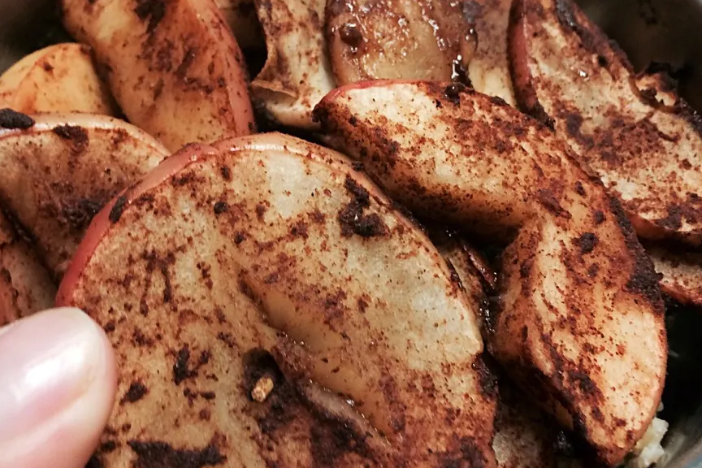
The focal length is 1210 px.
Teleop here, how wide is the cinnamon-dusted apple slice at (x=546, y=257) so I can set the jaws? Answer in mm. 25 millimetres.
